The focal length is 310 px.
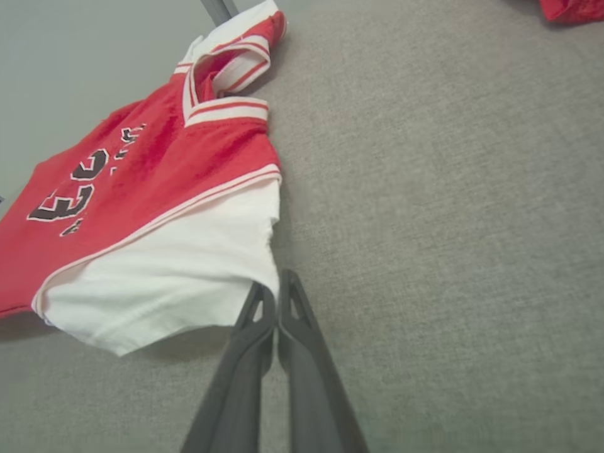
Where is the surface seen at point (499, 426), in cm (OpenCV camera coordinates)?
(6.3, 6.4, 9.9)

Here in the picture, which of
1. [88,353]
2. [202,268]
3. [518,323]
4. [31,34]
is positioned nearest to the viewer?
[518,323]

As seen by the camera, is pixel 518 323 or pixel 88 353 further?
pixel 88 353

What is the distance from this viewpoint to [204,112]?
23.2 centimetres

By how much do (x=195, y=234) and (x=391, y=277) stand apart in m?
0.098

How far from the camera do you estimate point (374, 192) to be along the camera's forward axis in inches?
6.68

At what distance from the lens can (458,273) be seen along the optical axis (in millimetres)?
132

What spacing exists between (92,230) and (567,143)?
28.4 cm

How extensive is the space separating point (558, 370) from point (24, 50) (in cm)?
100.2

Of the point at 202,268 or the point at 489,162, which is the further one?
the point at 489,162

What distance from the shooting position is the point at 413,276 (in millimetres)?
138

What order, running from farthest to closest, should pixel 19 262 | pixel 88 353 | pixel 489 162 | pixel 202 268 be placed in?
1. pixel 19 262
2. pixel 88 353
3. pixel 489 162
4. pixel 202 268

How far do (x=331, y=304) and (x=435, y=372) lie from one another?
4.9 cm

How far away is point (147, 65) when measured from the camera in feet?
2.333

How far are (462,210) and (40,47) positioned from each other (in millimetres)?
922

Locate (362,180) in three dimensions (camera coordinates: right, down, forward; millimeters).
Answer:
(32, -25, 177)

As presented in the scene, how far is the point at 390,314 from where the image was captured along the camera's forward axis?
0.433 feet

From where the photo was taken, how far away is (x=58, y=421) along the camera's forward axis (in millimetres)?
166

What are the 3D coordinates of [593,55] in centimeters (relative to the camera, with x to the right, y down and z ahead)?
(14.6, -8.6, 16.9)

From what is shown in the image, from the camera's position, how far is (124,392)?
0.160m

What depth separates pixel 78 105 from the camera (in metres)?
0.755

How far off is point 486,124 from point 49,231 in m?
0.326

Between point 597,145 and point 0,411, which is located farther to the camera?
point 0,411
